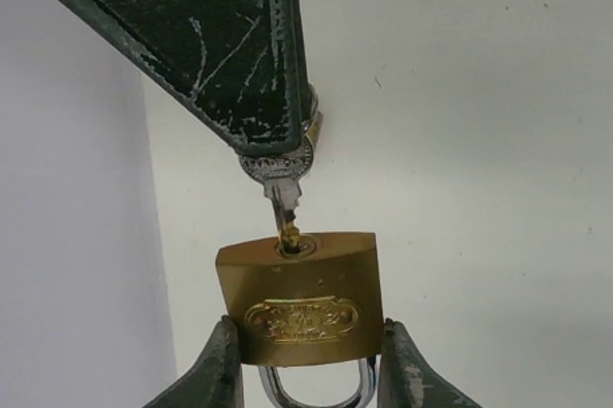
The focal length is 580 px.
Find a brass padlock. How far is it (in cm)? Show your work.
Location: (301, 297)
Edge pixels: (226, 308), (379, 292)
Apparent span = √((379 − 226)² + (308 − 292)²) = 154 px
Real span ≈ 3.5 cm
Depth = focal length × real span ÷ apparent span = 580 × 3.5 ÷ 154 = 13.2 cm
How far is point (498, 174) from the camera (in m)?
0.379
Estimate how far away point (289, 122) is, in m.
0.105
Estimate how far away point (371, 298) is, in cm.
13.3
